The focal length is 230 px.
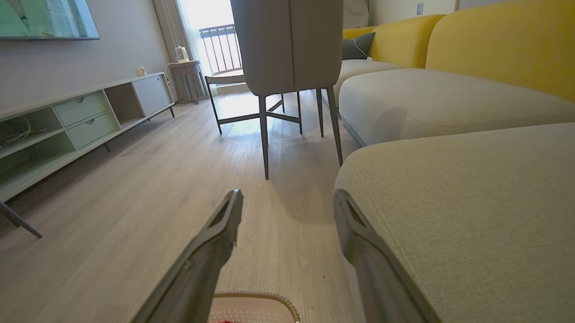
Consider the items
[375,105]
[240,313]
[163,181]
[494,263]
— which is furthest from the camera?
[163,181]

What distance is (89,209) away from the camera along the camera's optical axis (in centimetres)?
113.7

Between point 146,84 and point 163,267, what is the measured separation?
6.859 ft

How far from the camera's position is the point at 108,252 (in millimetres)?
842

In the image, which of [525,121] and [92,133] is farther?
[92,133]

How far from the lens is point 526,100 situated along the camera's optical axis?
643 mm

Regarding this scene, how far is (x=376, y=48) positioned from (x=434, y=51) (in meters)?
0.875

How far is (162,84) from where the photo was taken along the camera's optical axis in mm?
2475

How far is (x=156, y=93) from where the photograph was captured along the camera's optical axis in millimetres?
2347

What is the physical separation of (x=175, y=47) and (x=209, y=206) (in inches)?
131.86

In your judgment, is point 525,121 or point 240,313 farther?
point 525,121

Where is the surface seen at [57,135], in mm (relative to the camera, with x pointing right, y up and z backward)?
(-1494, 167, -1405)

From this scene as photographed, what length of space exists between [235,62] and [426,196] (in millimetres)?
3925

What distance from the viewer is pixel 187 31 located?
331.4 cm

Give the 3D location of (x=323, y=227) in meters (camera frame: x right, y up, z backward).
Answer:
(0.126, -0.233, -0.800)

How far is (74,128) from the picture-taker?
1457 millimetres

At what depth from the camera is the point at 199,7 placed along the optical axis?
331.9cm

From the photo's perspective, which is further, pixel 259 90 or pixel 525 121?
pixel 259 90

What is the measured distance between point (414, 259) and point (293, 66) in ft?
2.738

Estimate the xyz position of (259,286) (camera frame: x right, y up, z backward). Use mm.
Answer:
(-79, -352, -635)

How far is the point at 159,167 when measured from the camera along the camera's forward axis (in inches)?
58.21

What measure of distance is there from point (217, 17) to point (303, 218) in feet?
12.190

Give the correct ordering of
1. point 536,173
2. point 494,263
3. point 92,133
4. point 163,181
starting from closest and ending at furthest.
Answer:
1. point 494,263
2. point 536,173
3. point 163,181
4. point 92,133
